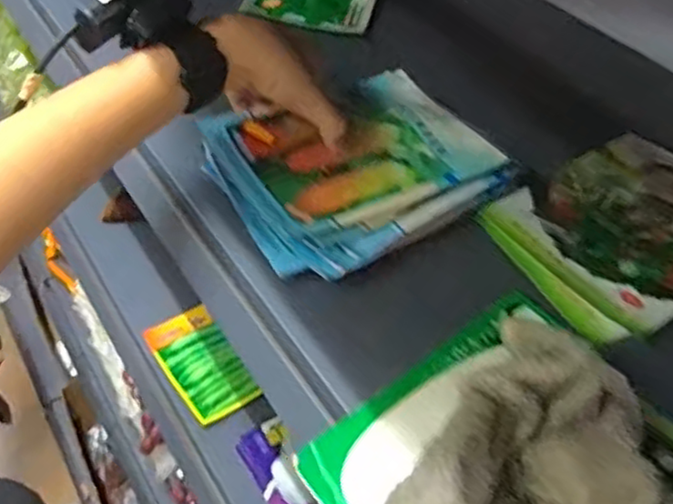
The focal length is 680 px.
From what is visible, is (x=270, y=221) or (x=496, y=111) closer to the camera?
(x=270, y=221)

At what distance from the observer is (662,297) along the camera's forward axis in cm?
44.9

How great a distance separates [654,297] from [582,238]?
0.178ft

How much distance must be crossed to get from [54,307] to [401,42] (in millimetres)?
891

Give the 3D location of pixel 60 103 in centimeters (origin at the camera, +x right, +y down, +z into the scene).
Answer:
(-14.0, -7.5, 32.6)

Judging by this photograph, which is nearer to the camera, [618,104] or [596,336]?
[596,336]

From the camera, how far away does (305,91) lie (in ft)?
1.383

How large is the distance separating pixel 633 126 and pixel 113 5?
438 millimetres

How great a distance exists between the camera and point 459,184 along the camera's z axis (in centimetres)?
45.3

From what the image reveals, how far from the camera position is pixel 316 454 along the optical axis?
335 mm

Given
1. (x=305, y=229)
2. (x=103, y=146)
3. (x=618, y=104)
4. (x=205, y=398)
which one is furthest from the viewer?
(x=205, y=398)

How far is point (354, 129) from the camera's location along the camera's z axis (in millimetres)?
464

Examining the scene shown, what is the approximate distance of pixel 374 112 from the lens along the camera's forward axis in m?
0.480

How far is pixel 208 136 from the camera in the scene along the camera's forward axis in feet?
1.477

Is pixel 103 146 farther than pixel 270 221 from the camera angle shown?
No

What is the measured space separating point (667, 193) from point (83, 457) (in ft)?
4.167

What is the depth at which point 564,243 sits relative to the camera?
0.467 m

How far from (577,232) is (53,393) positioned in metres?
1.330

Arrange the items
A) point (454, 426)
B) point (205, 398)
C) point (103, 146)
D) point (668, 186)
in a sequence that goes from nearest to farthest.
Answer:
1. point (454, 426)
2. point (103, 146)
3. point (668, 186)
4. point (205, 398)

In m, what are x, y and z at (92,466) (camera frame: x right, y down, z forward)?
(-0.495, 0.432, 1.349)

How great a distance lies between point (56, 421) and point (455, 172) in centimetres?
129.7

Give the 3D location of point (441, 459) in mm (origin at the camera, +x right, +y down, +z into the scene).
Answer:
(41, 85, 297)

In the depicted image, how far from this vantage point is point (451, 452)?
297 millimetres
